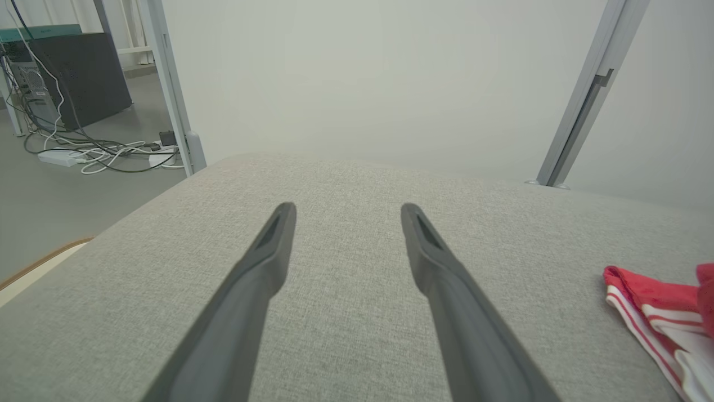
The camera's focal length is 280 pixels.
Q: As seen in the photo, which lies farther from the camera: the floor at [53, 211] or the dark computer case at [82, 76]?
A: the dark computer case
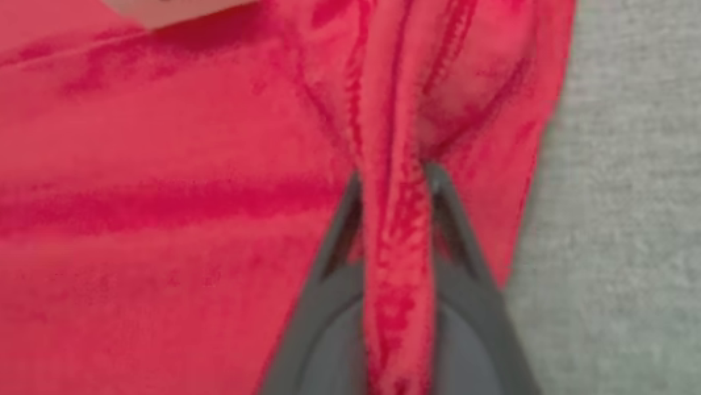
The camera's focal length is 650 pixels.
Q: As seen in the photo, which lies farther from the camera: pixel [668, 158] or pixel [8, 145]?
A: pixel [8, 145]
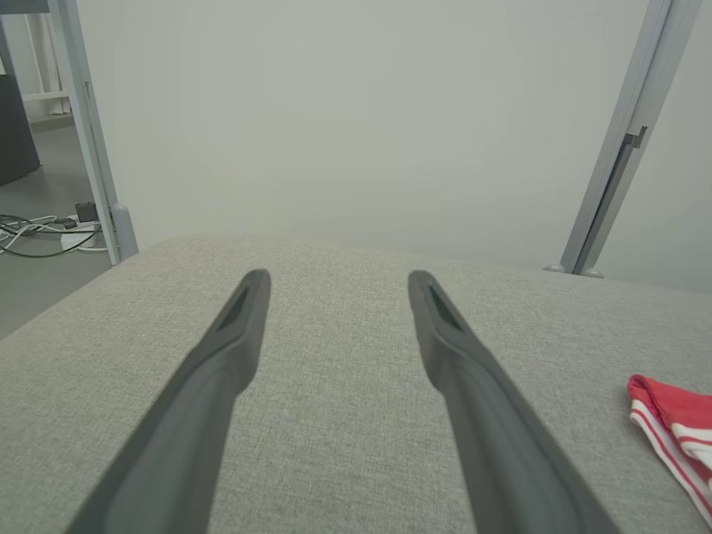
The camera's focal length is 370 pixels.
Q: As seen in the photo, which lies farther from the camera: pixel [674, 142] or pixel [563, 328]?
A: pixel [674, 142]
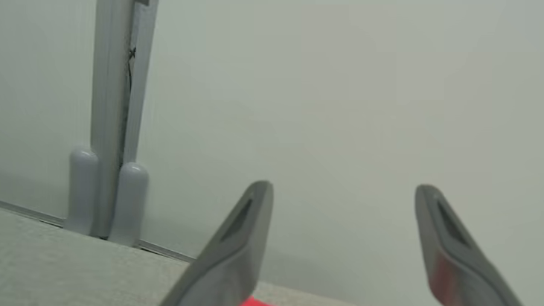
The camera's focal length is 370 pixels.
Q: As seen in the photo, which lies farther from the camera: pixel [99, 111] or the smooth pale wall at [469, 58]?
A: pixel [99, 111]
